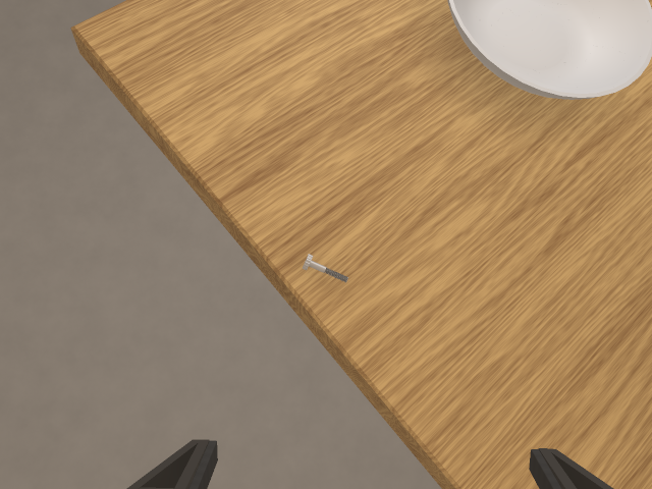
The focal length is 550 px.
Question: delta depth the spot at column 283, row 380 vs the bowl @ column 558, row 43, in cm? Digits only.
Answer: 74.5

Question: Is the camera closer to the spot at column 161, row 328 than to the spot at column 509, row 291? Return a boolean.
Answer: false

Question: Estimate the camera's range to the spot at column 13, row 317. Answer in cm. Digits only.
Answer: 111.4

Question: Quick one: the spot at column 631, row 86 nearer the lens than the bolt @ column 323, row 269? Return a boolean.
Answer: false

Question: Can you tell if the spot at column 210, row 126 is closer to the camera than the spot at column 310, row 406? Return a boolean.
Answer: true

